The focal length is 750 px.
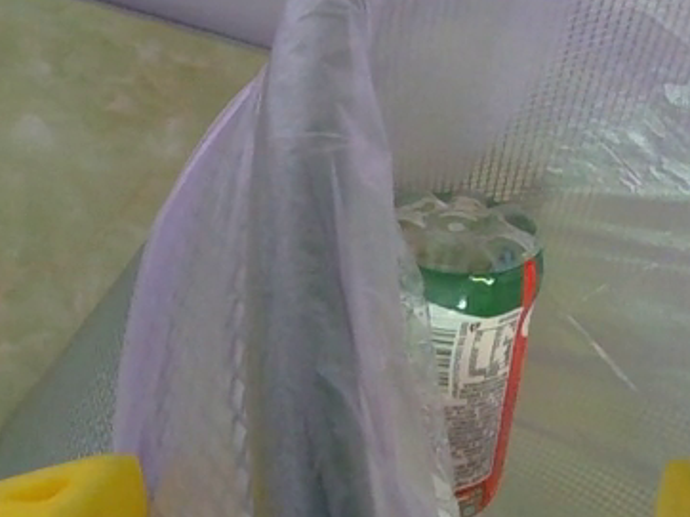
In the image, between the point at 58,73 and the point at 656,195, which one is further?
the point at 58,73

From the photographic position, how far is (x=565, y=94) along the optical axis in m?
0.23

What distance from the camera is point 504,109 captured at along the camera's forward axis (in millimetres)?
239

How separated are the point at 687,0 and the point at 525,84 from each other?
2.07 inches

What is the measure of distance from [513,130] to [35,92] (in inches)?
9.40

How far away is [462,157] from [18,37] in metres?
0.24

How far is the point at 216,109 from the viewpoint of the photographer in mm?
421

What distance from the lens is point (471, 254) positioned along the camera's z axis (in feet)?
0.78

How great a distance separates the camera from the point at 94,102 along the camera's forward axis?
1.244 feet

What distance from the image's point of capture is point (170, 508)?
0.325 ft

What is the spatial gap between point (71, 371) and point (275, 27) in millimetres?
248

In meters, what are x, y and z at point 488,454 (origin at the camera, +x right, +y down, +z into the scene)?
(0.053, 0.071, 0.275)

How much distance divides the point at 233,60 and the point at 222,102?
33 mm

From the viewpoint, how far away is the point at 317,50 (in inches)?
4.19

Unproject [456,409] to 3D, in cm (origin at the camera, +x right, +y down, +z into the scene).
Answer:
(3.9, 5.1, 25.8)

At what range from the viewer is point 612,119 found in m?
0.24

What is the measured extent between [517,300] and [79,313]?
0.20 meters

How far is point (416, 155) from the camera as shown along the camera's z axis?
242 mm

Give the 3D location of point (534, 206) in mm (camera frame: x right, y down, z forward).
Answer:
(69, -19, 269)
